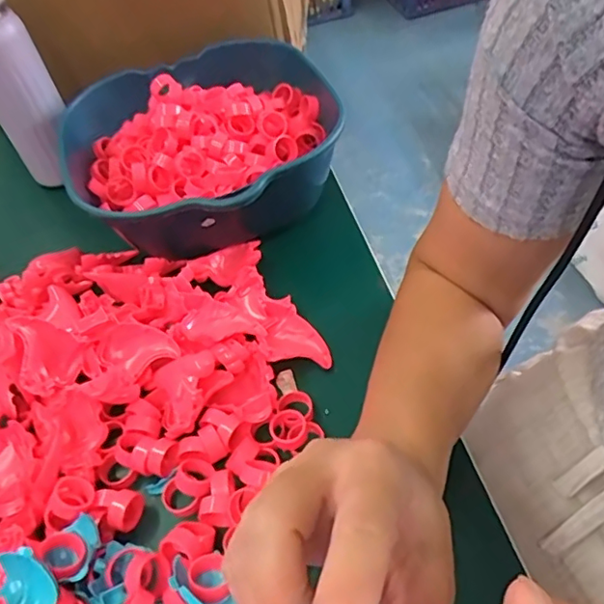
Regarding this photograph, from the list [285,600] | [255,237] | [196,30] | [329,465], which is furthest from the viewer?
[196,30]

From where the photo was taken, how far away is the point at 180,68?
2.040ft

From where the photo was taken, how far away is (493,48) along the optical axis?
0.891 ft

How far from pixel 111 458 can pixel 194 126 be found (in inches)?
11.80

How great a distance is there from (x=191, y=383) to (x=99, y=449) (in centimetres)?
7.9

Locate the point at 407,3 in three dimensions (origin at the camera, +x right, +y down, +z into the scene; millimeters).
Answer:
(483, -1364, 2615)

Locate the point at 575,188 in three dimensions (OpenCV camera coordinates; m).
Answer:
(0.142, -0.059, 0.297)

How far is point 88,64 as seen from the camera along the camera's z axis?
635 millimetres

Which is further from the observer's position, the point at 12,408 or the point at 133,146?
the point at 133,146

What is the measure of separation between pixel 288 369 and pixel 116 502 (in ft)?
0.498

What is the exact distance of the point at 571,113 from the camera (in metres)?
0.257

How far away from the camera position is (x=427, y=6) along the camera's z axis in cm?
255.6

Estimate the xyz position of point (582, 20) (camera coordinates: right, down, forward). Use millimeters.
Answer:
(111, -111, 227)

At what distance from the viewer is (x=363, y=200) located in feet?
5.319

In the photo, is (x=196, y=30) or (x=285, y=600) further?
(x=196, y=30)

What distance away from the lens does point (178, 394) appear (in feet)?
1.321

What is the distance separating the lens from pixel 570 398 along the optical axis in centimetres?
40.8

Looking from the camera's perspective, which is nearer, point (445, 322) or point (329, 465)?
point (329, 465)

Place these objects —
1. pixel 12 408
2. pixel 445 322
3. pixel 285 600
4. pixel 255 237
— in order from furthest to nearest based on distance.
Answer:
1. pixel 255 237
2. pixel 12 408
3. pixel 445 322
4. pixel 285 600

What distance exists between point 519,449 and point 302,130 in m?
0.333

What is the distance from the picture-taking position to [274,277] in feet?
1.653

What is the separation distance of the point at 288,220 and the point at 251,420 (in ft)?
0.734

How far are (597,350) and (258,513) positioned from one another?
0.318 metres
